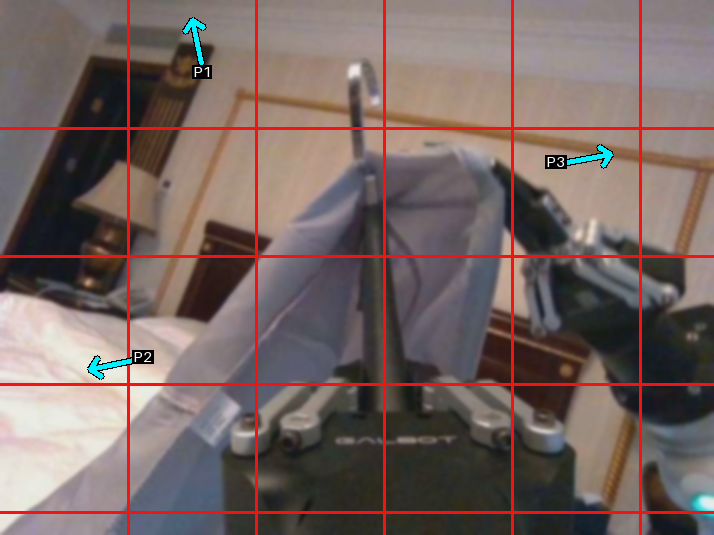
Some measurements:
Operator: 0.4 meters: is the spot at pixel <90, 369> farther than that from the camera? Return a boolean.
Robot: True
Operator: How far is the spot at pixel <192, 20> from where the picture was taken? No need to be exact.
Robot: 2.9 meters
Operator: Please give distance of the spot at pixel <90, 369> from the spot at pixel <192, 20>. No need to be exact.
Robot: 2.7 meters
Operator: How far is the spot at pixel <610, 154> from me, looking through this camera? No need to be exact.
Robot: 1.8 meters
